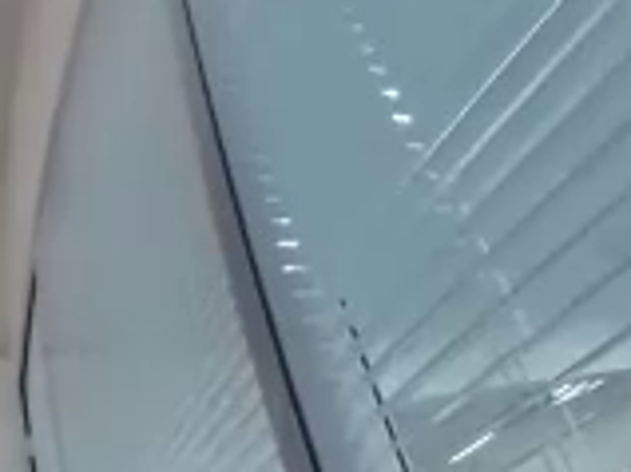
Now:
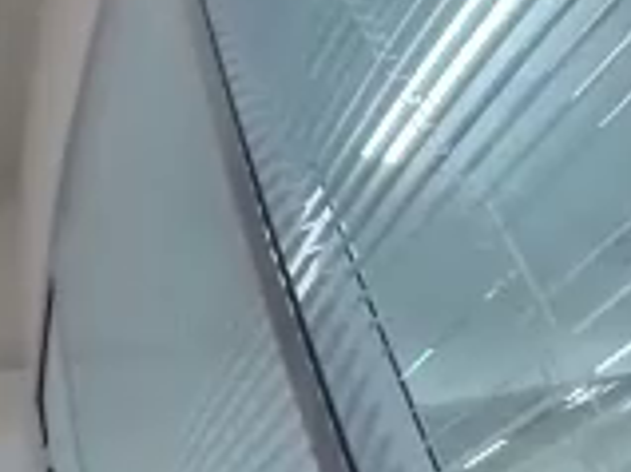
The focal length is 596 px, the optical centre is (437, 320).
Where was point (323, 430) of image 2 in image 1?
[288, 427]
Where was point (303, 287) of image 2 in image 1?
[273, 281]
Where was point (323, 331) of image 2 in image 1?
[292, 326]
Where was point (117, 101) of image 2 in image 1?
[101, 89]
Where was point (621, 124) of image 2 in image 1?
[603, 123]
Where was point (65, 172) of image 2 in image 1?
[49, 160]
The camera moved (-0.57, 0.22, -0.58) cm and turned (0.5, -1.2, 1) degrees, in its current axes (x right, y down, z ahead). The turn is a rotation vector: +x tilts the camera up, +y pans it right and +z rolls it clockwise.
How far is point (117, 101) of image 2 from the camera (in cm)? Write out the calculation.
Match in image 1: (101, 89)
Lens distortion: too large to triangulate
Depth by eye ≈ 78.8 cm
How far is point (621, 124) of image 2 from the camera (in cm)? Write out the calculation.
Match in image 1: (603, 123)
Lens distortion: too large to triangulate
Depth by eye ≈ 23.8 cm
